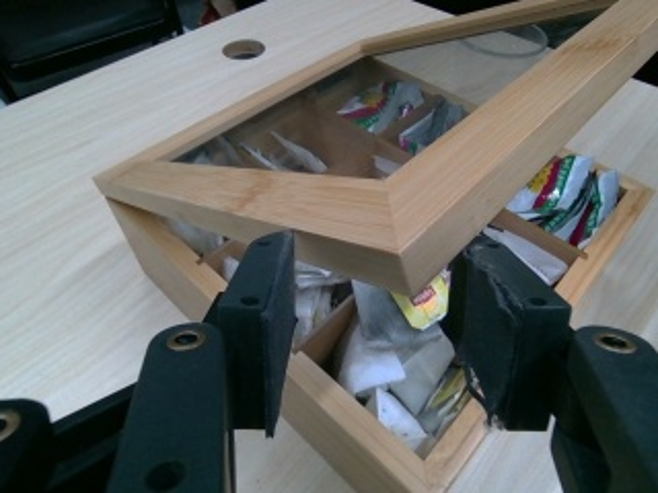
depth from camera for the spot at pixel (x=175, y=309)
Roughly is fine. Roughly 30 centimeters
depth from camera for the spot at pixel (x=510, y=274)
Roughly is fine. Roughly 8 centimeters
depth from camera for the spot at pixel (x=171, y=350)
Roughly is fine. Roughly 7 centimeters
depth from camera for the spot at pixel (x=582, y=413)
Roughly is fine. Roughly 6 centimeters
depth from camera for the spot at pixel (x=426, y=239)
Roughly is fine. Roughly 8 centimeters
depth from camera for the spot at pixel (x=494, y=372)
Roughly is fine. Roughly 8 centimeters
